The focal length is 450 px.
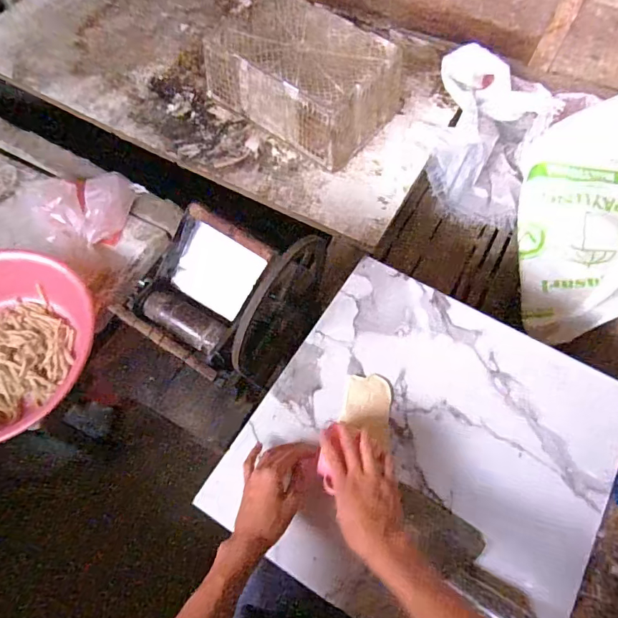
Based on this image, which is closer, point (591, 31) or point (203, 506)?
point (203, 506)

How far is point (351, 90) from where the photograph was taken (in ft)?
3.63

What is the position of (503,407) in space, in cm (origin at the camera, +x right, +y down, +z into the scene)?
(30.5, 15.5, 68.7)

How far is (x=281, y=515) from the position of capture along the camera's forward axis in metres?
0.54

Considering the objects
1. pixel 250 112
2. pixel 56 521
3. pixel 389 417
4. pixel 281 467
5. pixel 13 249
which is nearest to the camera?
pixel 281 467

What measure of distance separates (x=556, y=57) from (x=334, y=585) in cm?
153.3

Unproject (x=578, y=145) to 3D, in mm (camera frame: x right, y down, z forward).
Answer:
(754, -452, 1251)

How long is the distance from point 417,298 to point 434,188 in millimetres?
608

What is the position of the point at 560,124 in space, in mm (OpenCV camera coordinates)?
(706, -515, 1262)

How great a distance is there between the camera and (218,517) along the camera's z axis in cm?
62.0

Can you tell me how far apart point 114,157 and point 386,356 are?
3.286 feet

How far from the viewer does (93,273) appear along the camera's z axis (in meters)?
1.07

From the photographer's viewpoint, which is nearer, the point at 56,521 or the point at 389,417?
the point at 389,417

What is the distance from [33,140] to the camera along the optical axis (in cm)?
131.1

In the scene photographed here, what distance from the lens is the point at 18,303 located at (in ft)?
3.43

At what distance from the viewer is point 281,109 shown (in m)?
1.17

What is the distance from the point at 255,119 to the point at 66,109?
1.711 feet

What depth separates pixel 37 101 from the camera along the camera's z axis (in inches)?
50.74

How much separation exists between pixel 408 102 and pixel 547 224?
528 millimetres

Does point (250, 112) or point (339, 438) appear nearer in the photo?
point (339, 438)

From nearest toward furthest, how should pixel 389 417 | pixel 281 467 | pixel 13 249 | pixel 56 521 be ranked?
1. pixel 281 467
2. pixel 389 417
3. pixel 56 521
4. pixel 13 249

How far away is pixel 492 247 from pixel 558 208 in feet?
0.67

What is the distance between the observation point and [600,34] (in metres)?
1.28
